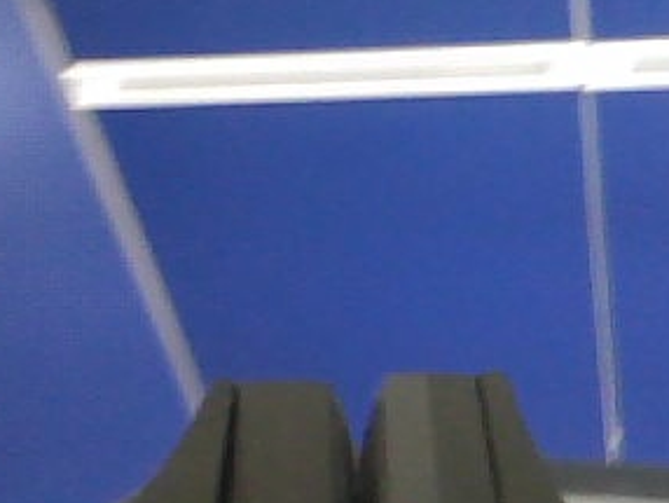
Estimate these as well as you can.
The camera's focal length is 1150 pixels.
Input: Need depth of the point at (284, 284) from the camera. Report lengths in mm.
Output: The point at (284, 284) lies at roughly 986 millimetres from the camera.
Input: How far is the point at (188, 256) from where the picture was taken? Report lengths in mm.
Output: The distance from the camera to the point at (188, 256) is 983 millimetres.
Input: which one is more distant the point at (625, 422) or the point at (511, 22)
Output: In terms of distance to the camera, between the point at (625, 422) and the point at (511, 22) the larger belongs to the point at (625, 422).
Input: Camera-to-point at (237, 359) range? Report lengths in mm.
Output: The distance between the camera and the point at (237, 359) comes out to 1067 millimetres.
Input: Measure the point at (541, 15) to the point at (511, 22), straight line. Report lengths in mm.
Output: The segment joining the point at (541, 15) and the point at (511, 22) has a length of 21 millimetres.
